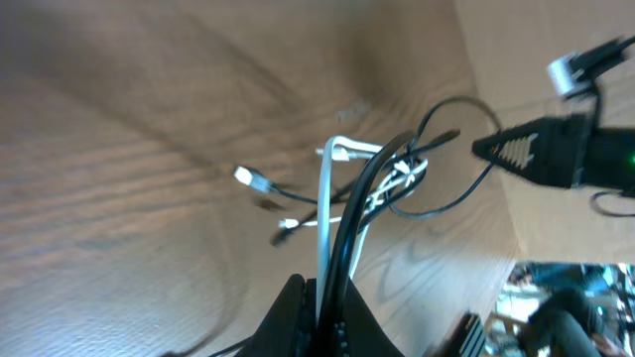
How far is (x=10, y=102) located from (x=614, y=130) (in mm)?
466

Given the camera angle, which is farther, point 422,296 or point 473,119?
point 473,119

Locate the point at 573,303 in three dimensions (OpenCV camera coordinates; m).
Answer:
(1.328, 0.653, 1.665)

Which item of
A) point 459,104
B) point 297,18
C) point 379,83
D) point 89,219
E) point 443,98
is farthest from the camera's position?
point 459,104

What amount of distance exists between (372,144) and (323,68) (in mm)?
130

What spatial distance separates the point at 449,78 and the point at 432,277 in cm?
42.5

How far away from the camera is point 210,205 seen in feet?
0.979

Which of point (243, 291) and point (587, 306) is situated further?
point (587, 306)

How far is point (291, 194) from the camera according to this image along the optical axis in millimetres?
364

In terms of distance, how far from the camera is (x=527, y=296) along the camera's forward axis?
2.416 metres

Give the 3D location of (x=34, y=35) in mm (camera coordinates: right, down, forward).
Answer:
(-202, -102, 226)

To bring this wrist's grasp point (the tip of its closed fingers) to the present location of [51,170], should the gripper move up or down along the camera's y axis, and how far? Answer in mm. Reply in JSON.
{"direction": "up", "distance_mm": 40}

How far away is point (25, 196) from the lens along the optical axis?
21.2 centimetres

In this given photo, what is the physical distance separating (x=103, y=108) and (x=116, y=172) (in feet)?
0.166

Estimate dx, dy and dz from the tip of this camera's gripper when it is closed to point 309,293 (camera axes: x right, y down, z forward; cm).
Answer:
(-0.2, -0.4, -1.1)

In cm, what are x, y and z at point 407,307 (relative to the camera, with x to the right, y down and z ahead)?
(13.3, 19.6, 48.8)

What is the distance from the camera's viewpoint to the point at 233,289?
0.304 m

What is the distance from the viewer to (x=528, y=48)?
709mm

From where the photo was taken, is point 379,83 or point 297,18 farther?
point 379,83

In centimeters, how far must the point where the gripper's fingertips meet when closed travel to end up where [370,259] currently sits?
36.4

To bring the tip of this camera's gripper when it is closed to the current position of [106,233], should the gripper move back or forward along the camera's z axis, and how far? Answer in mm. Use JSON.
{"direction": "forward", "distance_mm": 145}

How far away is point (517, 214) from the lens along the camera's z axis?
841mm

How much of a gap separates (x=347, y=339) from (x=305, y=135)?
34.0 centimetres

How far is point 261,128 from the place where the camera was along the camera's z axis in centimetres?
34.8

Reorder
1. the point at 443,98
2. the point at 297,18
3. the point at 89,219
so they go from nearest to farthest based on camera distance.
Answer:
the point at 89,219 < the point at 297,18 < the point at 443,98

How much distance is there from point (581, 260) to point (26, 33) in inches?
41.45

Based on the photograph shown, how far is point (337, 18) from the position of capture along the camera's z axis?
460mm
